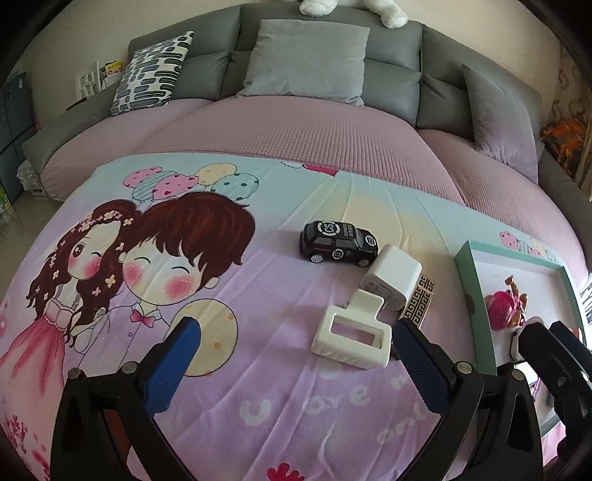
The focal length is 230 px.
Suppose the planner mirrors the frame horizontally. Which side, right or left, holds the white charger plug?
[1] right [2] left
[2]
If the photo were flipped vertically, which side would the tray at pixel (477, 303) be on, right or left?
[1] left [2] right
[2]
Which half of a mirrored copy of this photo contains the white charger plug, right or left?
[1] right [2] left
[2]
If the camera turned toward the tray at pixel (477, 303) and badly overshot, from which edge of the view would the tray at pixel (477, 303) leave, right or left?
[1] left [2] right
[1]
